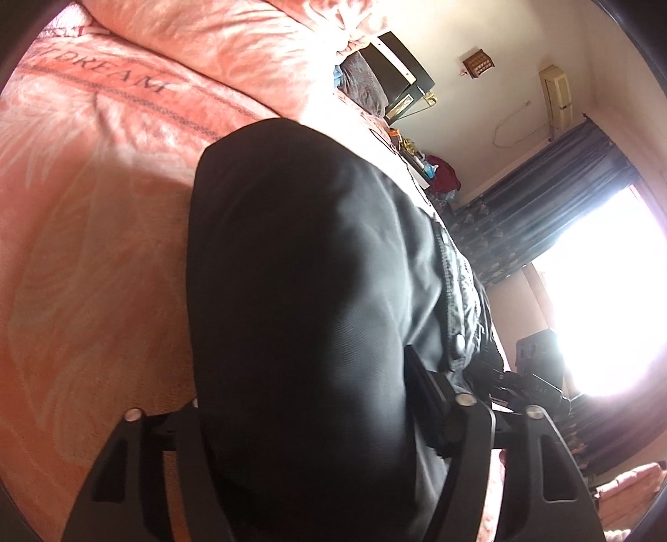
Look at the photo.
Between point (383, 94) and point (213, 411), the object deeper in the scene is point (383, 94).
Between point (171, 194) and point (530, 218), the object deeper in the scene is point (530, 218).
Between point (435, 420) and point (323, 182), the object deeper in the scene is point (323, 182).
